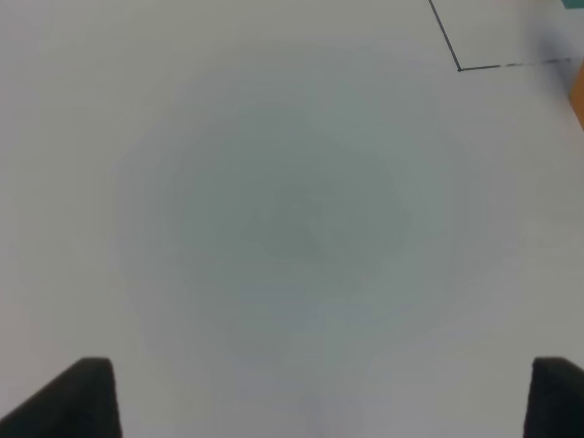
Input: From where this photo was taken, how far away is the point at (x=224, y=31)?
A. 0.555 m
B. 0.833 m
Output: A
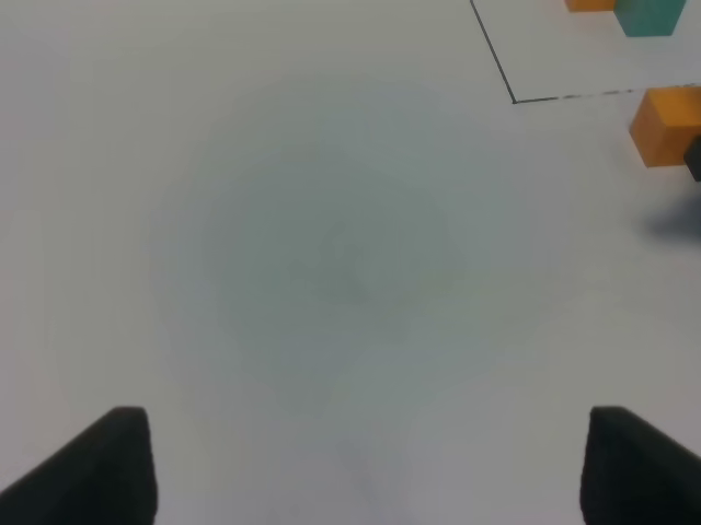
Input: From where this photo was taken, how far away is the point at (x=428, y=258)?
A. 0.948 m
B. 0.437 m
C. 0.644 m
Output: B
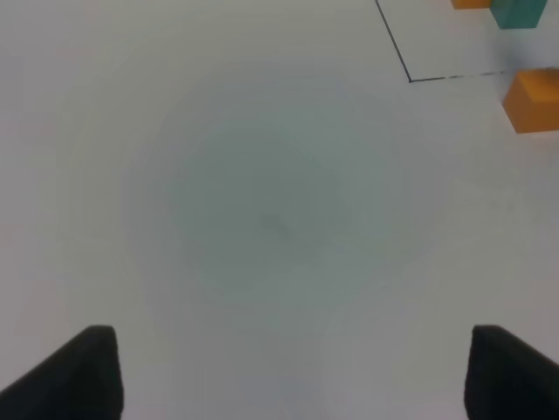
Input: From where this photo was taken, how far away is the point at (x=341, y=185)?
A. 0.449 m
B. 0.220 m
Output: A
